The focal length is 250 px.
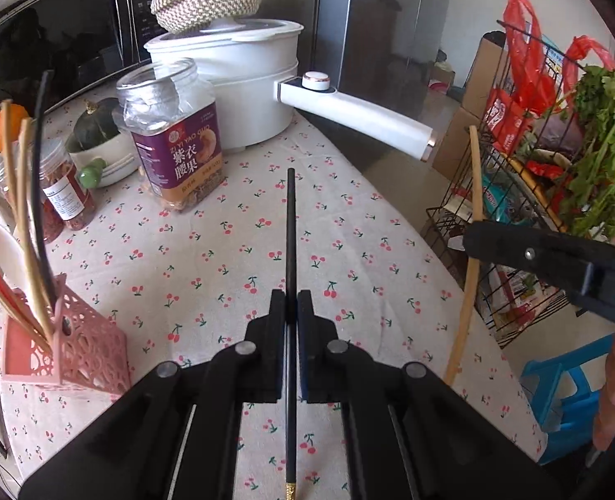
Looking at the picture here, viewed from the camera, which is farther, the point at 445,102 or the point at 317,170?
the point at 445,102

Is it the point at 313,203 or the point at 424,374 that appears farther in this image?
the point at 313,203

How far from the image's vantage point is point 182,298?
215 mm

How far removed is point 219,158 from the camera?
279 millimetres

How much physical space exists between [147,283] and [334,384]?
0.224 meters

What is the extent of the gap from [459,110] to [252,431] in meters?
1.029

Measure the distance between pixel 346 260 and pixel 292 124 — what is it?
275mm

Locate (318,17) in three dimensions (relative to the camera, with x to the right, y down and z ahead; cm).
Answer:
(3.0, -41.6, 31.4)

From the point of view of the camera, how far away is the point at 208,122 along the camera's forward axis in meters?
0.227

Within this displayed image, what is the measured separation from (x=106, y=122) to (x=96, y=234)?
156mm

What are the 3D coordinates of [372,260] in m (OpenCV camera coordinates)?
(0.068, 0.011, 0.261)

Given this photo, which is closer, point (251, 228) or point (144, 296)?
point (144, 296)

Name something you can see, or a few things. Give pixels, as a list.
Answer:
- black chopstick (290, 222)

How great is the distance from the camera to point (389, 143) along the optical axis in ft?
0.859

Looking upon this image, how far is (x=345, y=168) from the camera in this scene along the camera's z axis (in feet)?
1.120

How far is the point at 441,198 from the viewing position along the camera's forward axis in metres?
0.821

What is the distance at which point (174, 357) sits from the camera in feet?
0.600

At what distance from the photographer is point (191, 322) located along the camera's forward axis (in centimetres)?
20.4
